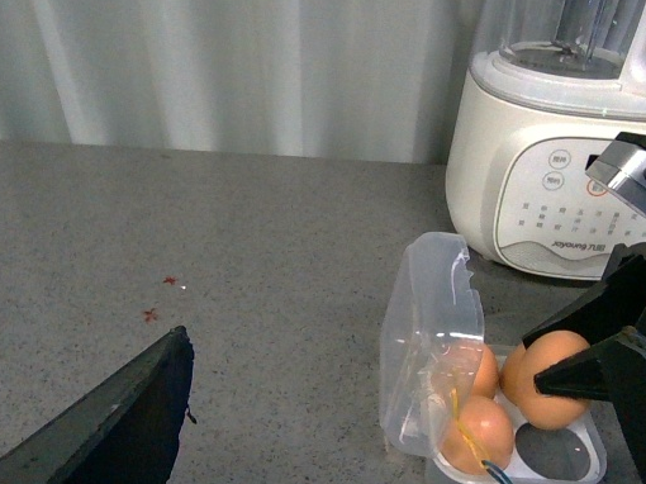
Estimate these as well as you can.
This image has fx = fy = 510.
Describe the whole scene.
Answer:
A dark gripper is holding a brown egg at a clear plastic carton with more eggs in it, on a speckled grey surface. A white kitchen appliance with a clear jug on top stands behind it. A pale curtain hangs in the background.
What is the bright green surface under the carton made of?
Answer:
The surface is speckled grey, not bright green; its material isn't clear.
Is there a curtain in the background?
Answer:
Yes, a pale one.
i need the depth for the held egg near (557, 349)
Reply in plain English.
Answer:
I'd estimate 282 millimetres.
